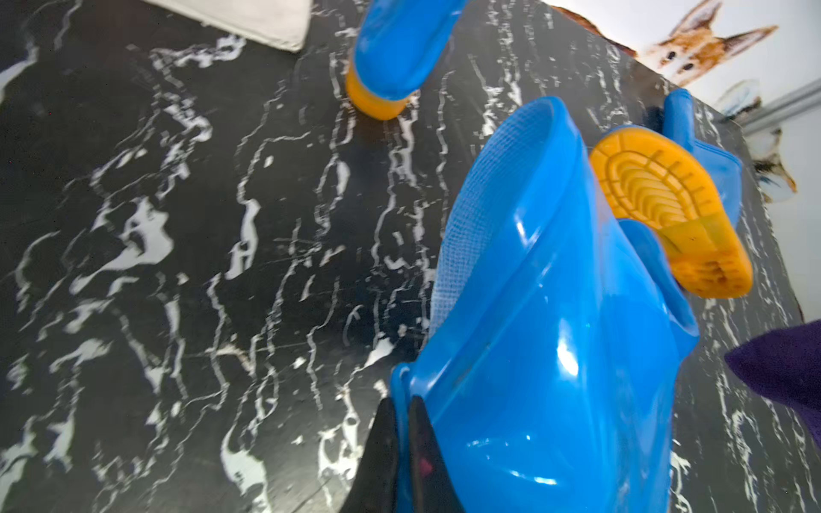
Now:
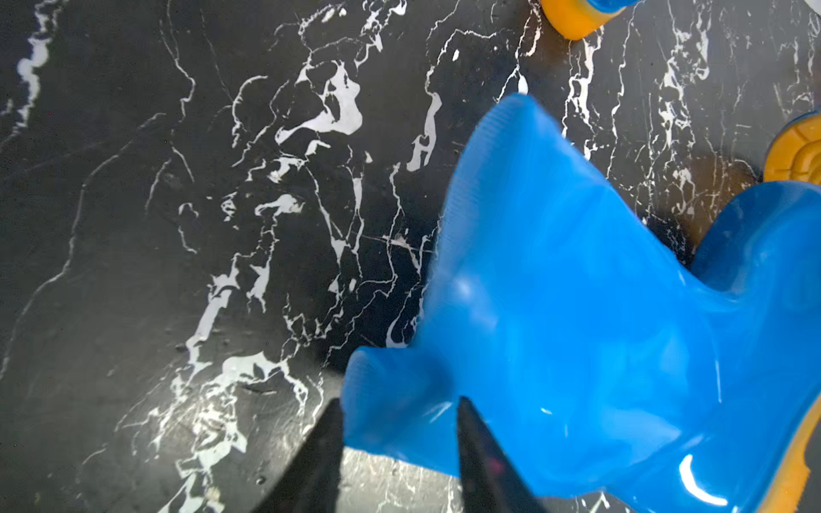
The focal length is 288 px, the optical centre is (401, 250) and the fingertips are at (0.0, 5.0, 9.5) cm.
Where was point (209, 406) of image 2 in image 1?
out of view
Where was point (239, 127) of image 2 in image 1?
[27, 289]
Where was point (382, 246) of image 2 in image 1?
[207, 360]
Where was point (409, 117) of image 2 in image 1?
[223, 229]
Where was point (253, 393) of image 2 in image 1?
out of view
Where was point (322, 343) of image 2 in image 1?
[144, 481]
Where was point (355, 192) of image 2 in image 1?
[170, 316]
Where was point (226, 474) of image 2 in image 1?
out of view
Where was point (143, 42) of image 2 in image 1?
out of view
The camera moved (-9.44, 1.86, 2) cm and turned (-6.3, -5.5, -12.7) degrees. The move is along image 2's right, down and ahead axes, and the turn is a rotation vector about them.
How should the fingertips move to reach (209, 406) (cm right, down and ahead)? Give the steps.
Match in image 1: out of view, so can't triangulate
Depth by eye: about 13.2 cm
Right of the camera: about -8.8 cm
Down from the camera: about 6.7 cm
From the fingertips = (right, down, depth) - fingertips = (-8.8, 6.7, 13.2) - (0.0, 5.0, 9.5) = (-8.8, 1.7, 3.7) cm
If I closed now, would that point be between the fingertips? no
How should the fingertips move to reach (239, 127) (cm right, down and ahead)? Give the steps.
Match in image 1: (27, 289)
Lens distortion: small
Corrected for the turn = (27, 289) rotated by (6.3, 5.5, 12.7) degrees = (95, 183)
Shift in x = 95 - 239 = -144 px
Pixels from centre = 95 - 401 = -306 px
Depth = (focal length * move right - pixels from centre * move ahead) / shift = (288 * (-9.44) - (-306) * 2) / (-144) = (-2718.72 - (-612)) / (-144) = -2106.72 / (-144) = 14.6 cm
Right of the camera: about -8.2 cm
Down from the camera: about -5.9 cm
From the fingertips = (right, down, depth) - fingertips = (-8.2, -5.9, 14.6) - (0.0, 5.0, 9.5) = (-8.2, -10.9, 5.1) cm
If I closed now, would that point be between the fingertips? no
